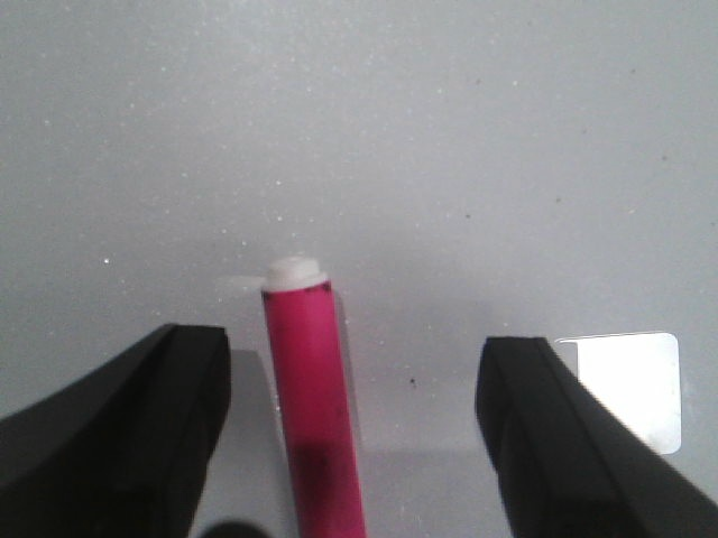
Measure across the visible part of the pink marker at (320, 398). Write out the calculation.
Actual size: about 1.5 cm
Opposite edges: (280, 404), (346, 395)
Apparent size = sqrt((346 - 280)^2 + (404 - 395)^2) = 67 px
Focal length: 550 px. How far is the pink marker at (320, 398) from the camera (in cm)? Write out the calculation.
Depth = focal length * actual size / apparent size = 550 * 1.5 / 67 = 12.3 cm
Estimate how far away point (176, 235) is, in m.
0.131
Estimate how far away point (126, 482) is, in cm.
6.9
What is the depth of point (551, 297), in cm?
13.1
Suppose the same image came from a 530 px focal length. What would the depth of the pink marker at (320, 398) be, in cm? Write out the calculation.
Depth = focal length * actual size / apparent size = 530 * 1.5 / 67 = 11.9 cm
